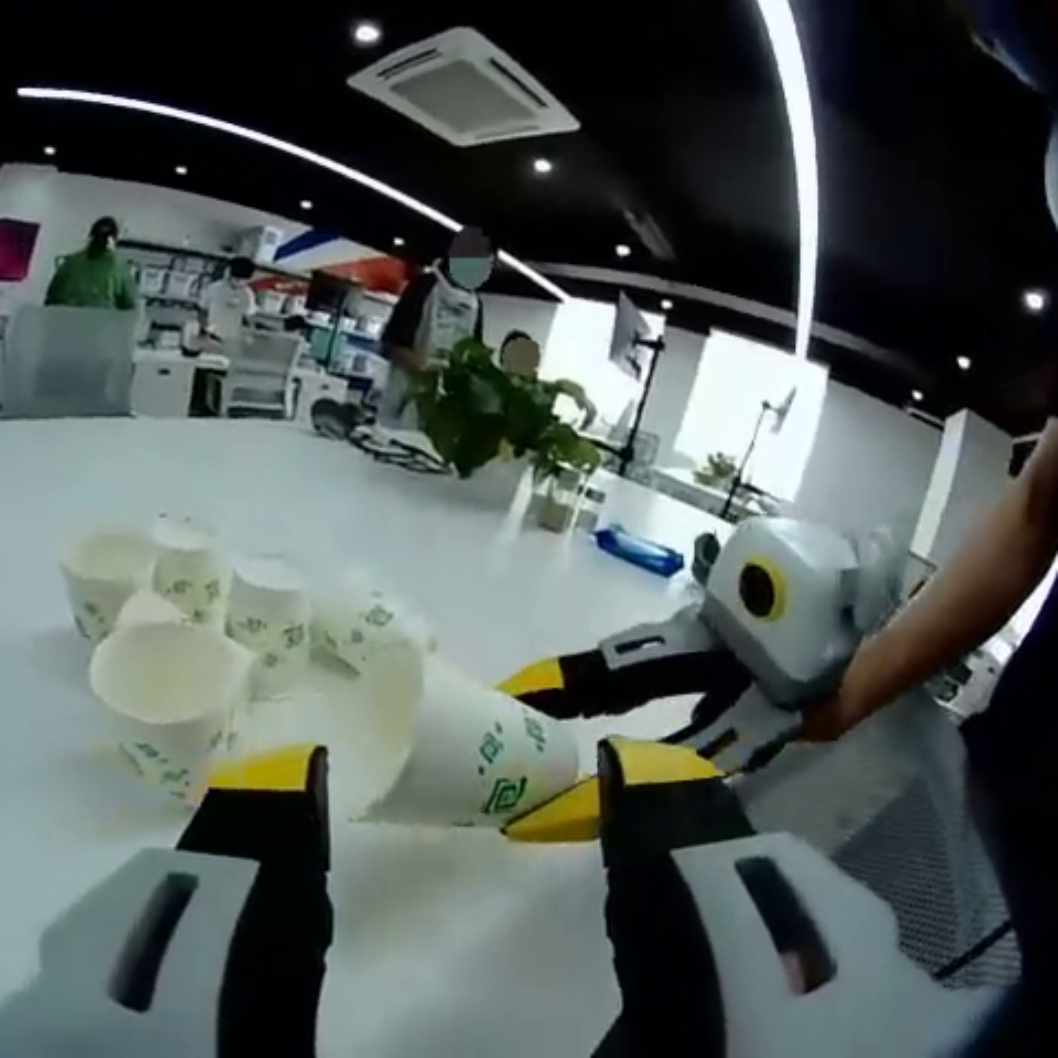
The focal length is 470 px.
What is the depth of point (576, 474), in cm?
84.9
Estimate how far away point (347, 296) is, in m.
3.77
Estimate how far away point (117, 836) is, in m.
0.14
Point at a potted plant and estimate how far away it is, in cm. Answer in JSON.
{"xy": [490, 424], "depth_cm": 80.6}
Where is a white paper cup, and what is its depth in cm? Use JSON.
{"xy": [270, 611], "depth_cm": 26.8}
